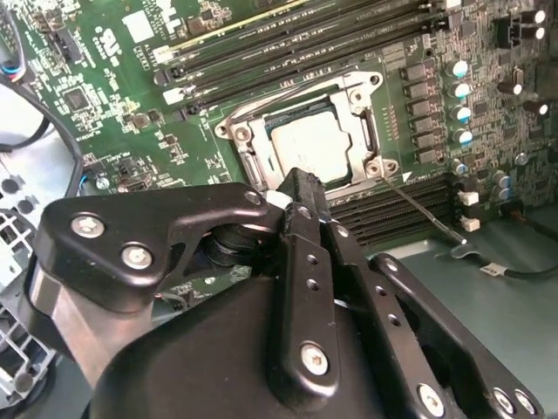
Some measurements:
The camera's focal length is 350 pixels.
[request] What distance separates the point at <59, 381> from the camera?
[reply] Somewhere near 9.8 in.
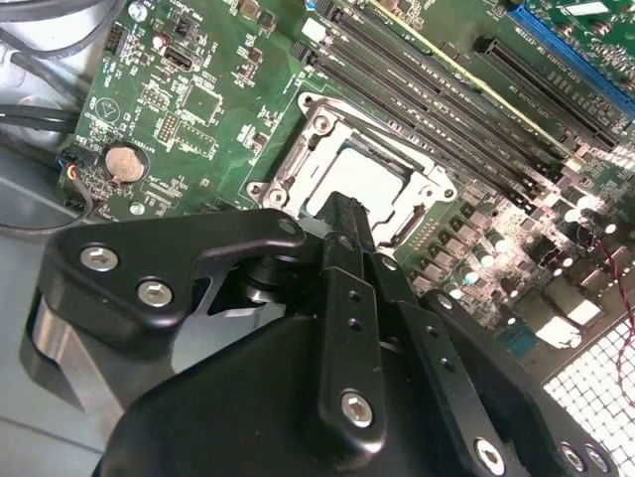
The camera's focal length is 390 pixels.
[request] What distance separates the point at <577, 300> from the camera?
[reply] Somewhere near 9.1 in.
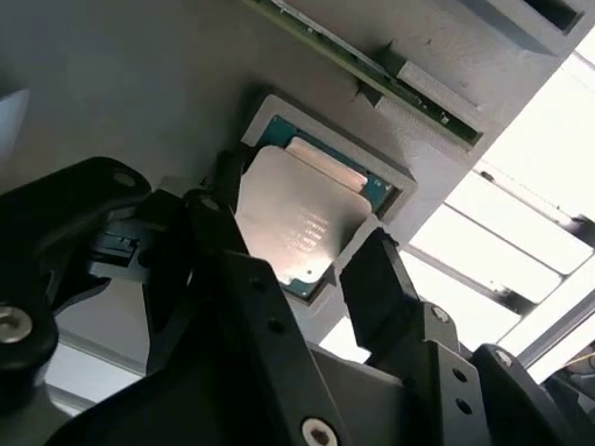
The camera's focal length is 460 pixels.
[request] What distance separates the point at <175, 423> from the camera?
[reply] Somewhere near 2.5 in.
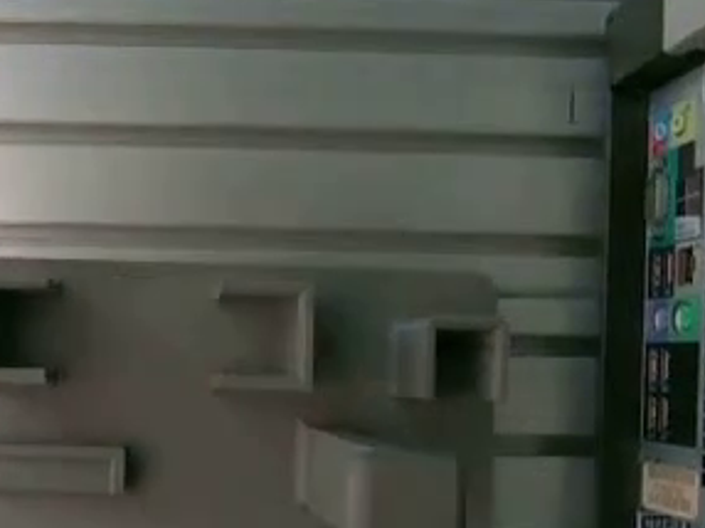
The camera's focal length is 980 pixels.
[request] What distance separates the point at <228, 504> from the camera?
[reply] Somewhere near 14.5 in.
